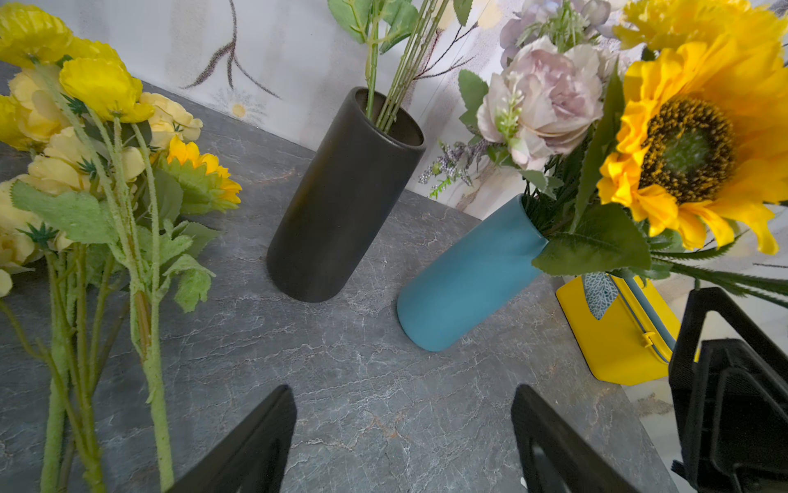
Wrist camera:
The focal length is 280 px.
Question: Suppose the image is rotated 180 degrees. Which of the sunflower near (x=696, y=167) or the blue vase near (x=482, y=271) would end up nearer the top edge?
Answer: The blue vase.

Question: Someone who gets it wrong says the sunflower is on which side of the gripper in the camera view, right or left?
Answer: Left.

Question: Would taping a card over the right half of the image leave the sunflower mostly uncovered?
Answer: No.

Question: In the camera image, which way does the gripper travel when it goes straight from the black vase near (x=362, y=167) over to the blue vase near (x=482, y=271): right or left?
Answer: Right.

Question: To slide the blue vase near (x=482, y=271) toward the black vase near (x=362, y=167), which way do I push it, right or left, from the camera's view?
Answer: Left.

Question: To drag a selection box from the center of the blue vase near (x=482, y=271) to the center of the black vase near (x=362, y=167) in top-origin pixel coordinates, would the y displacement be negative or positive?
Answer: Negative.

